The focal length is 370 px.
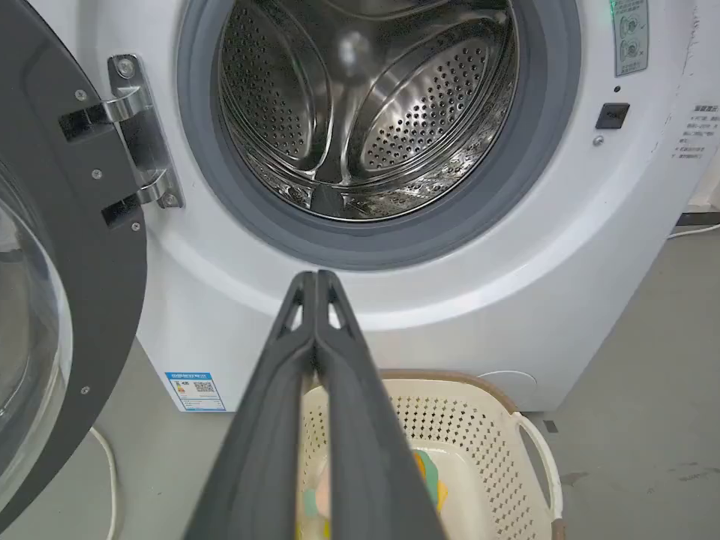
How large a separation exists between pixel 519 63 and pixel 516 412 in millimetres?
387

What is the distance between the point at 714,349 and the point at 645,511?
396 millimetres

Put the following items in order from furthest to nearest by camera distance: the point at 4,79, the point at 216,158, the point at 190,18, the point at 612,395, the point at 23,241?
the point at 612,395, the point at 216,158, the point at 190,18, the point at 23,241, the point at 4,79

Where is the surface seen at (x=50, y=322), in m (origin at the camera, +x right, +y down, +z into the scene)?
(-0.211, 0.036, 0.227)

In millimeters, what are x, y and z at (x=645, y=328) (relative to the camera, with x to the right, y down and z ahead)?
(571, 118, 776)

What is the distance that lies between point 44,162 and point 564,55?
1.292 ft

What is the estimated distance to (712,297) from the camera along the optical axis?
2.750 ft

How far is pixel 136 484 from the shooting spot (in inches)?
20.66

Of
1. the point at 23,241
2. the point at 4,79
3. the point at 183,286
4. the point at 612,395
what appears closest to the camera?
the point at 4,79

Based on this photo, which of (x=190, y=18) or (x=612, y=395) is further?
(x=612, y=395)

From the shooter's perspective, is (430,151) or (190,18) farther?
(430,151)

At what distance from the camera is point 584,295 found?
0.43m

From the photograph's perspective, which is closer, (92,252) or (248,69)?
(92,252)

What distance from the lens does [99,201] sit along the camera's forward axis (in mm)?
269

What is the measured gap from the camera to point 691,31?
0.27 metres

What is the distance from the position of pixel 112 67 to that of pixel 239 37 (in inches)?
4.61

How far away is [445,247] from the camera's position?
0.41 m

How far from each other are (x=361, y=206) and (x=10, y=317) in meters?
0.37

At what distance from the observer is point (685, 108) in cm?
30.5

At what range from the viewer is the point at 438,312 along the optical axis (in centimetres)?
45.7

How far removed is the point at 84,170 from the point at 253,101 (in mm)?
189

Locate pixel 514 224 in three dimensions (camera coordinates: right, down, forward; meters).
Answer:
(0.158, -0.047, 0.394)

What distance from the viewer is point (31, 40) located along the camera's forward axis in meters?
0.20
